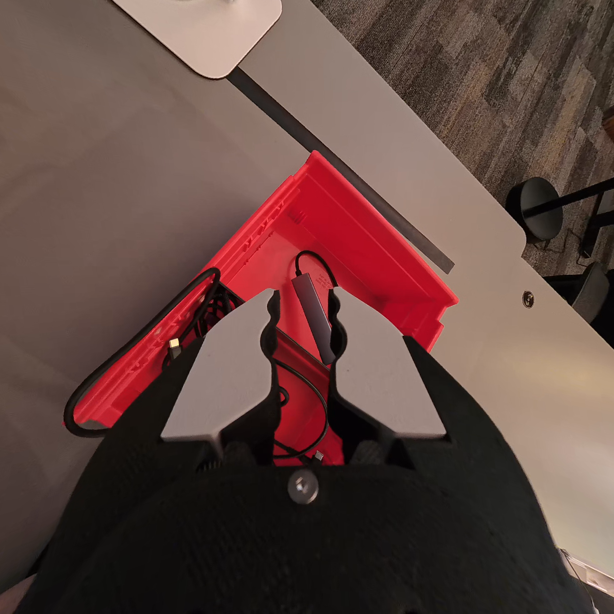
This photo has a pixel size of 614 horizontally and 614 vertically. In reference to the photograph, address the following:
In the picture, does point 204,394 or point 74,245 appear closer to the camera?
point 204,394

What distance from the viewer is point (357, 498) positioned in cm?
4.9

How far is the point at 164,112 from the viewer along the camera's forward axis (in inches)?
11.23

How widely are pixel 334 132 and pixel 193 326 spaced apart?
0.318 m

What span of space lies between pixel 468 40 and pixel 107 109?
6.910ft

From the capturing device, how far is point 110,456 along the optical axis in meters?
0.059

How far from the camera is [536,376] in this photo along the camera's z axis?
50.8 centimetres

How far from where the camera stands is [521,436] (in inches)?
19.12

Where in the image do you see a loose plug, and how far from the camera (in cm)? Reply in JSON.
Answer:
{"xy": [174, 343], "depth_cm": 22.8}

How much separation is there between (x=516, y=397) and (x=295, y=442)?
442 mm

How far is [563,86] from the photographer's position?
174.2cm

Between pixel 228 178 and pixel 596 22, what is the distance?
3.382m

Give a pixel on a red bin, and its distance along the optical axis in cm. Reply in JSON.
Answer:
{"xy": [375, 252], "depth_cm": 28.9}

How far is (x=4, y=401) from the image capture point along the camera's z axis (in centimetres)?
23.2

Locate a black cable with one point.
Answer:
(133, 345)

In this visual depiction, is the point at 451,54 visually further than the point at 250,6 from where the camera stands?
Yes

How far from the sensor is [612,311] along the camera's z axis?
31.98 inches

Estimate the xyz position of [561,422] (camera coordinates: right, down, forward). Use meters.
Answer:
(0.518, 0.235, 0.525)

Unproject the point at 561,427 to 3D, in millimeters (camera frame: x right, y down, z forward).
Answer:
(520, 246, 526)
